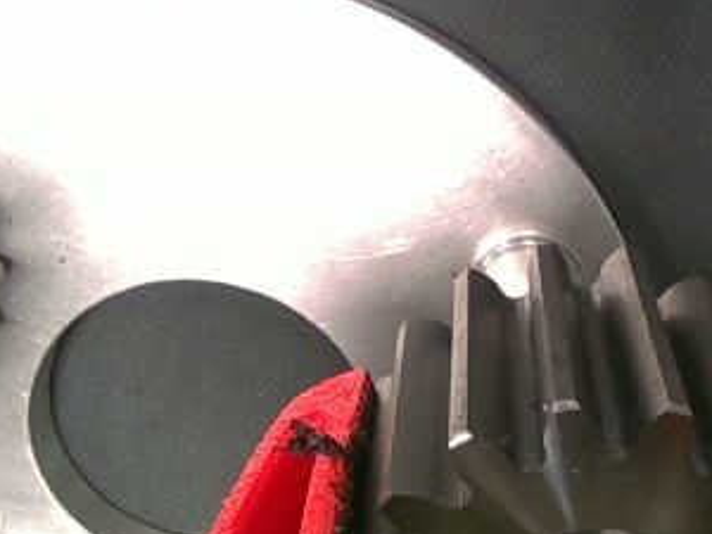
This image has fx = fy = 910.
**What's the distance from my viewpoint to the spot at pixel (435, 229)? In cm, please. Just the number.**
13.1

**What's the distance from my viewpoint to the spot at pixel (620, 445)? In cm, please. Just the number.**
7.4

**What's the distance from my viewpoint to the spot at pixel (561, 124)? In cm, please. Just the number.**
13.0

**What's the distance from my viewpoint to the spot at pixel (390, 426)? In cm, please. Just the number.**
8.5

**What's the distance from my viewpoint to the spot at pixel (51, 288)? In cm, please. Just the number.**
13.9

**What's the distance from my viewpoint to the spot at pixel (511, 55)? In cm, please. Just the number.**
12.6

